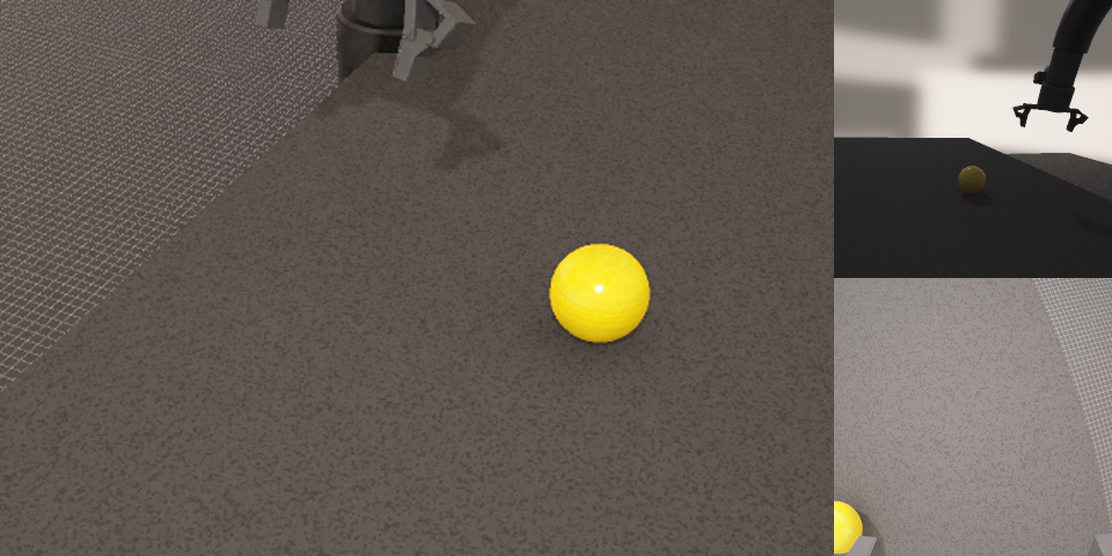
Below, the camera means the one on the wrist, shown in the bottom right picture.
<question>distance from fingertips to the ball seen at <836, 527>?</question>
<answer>177 mm from the fingertips.</answer>
